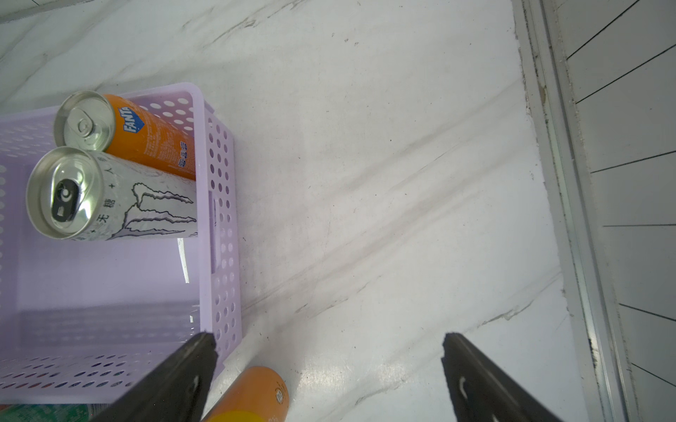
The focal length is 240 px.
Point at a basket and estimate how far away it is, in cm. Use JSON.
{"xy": [102, 305], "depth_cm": 29.7}
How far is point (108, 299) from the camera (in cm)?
29.6
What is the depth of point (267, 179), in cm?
28.4
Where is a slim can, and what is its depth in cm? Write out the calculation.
Pixel: (95, 197)
Edges: (111, 155), (111, 238)
Apparent span = 238 - 155 = 83 px
Physical span ~ 5.3 cm
Depth = focal length * physical span / apparent span = 240 * 5.3 / 83 = 15.3 cm
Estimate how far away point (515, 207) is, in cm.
25.0
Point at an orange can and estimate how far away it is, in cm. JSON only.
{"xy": [254, 400], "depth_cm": 20.7}
